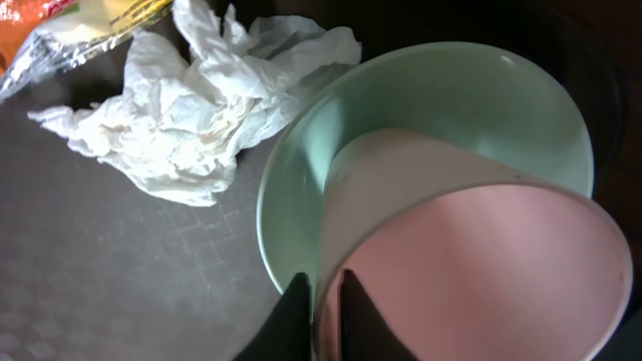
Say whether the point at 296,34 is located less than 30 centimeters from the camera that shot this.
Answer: yes
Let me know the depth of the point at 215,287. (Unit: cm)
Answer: around 17.8 centimeters
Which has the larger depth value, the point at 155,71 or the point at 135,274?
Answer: the point at 135,274
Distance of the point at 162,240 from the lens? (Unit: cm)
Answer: around 16.5 centimeters
